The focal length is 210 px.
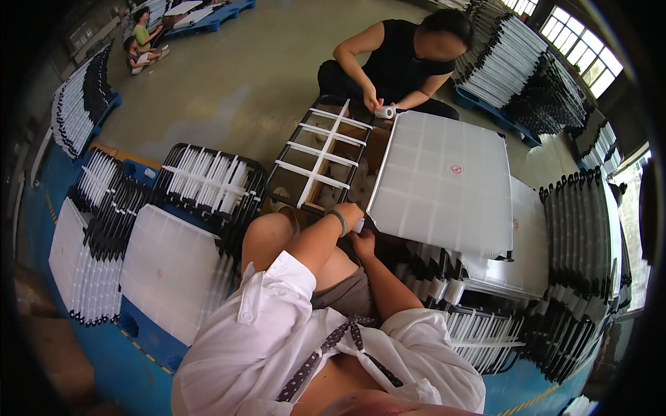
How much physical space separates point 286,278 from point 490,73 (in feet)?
6.441

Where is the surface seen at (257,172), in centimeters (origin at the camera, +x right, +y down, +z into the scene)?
(-29.5, -15.8, 82.6)

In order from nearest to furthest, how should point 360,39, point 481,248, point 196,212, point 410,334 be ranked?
point 410,334
point 481,248
point 360,39
point 196,212

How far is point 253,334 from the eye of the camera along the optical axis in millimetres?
206

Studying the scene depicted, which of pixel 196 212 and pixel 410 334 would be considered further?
pixel 196 212

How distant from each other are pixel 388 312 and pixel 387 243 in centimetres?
40.8

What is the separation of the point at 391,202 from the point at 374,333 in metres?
0.396

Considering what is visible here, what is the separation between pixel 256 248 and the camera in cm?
48.8

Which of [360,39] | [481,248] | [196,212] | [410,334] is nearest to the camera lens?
[410,334]

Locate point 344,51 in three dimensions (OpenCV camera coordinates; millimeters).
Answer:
(63, -671, 705)

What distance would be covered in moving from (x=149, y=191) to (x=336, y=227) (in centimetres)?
95.2

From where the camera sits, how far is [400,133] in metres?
0.721

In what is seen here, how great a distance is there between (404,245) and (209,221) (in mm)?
794

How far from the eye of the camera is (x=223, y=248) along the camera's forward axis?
0.695m

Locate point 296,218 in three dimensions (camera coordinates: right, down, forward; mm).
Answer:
(-150, 32, 965)

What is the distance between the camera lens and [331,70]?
0.817m

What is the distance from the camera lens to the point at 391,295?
0.437 meters

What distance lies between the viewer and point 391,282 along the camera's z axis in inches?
18.27

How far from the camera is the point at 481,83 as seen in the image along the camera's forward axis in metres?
1.170

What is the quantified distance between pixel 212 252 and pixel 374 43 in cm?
105.0

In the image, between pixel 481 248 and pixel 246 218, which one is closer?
pixel 481 248

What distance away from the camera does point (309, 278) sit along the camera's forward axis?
0.324 meters

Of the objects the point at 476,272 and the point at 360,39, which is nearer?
the point at 476,272
